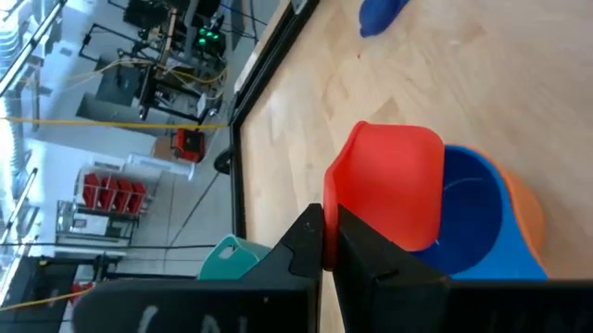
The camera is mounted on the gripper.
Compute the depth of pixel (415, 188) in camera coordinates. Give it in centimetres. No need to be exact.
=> 13
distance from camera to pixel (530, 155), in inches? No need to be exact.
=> 7
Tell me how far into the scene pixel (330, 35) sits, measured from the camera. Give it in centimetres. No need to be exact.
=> 44
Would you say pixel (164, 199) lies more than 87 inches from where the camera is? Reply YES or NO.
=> YES
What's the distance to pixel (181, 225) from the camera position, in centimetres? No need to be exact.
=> 458
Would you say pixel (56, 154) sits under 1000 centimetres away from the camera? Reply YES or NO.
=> YES
